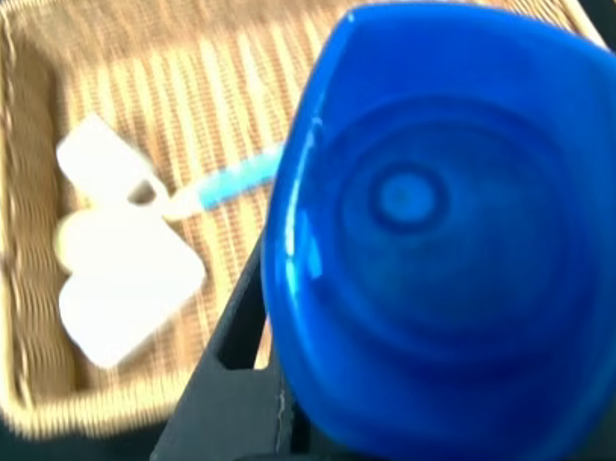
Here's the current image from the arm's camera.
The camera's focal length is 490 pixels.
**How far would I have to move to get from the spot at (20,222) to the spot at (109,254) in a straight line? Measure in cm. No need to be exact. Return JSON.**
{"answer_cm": 6}

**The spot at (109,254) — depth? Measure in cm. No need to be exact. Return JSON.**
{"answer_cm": 34}

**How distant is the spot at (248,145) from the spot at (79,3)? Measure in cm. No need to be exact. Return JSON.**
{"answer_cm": 16}

